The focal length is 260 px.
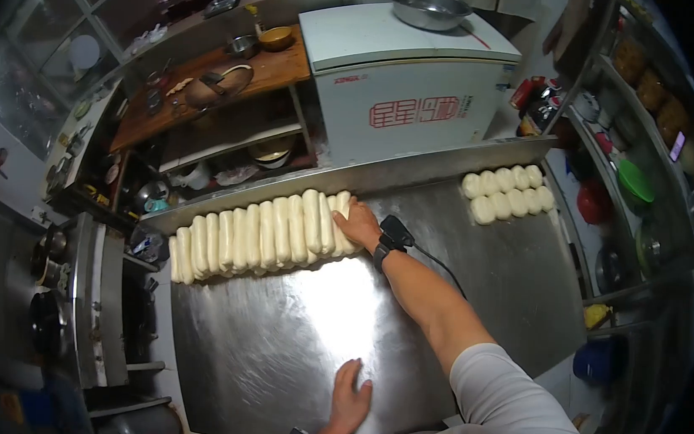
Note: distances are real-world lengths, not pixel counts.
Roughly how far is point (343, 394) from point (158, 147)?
187.2 centimetres

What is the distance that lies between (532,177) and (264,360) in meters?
0.913

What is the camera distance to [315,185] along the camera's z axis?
22.75 inches

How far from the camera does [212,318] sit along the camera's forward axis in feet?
1.860

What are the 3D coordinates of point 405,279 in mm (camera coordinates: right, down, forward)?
(97, 102, 408)

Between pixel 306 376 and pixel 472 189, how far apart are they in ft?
2.064

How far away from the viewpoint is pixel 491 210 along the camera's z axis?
611 millimetres

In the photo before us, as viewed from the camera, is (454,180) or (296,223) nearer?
(296,223)

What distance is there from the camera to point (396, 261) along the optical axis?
1.409 feet

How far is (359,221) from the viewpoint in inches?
20.10

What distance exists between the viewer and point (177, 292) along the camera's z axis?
0.581 m

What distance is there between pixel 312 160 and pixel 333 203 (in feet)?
3.436

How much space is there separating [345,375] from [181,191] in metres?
1.726

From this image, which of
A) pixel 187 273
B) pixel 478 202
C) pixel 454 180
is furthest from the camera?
pixel 454 180

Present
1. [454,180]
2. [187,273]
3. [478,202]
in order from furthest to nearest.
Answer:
[454,180], [478,202], [187,273]

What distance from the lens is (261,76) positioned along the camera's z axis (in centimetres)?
101.1

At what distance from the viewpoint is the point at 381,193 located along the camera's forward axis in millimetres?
663

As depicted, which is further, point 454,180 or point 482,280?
point 454,180

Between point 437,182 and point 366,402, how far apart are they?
0.552 m

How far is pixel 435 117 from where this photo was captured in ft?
4.438

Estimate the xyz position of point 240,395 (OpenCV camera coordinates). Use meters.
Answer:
(-0.256, 0.447, 0.492)

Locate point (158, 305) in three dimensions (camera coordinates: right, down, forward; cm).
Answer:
(-125.4, 59.9, 132.1)
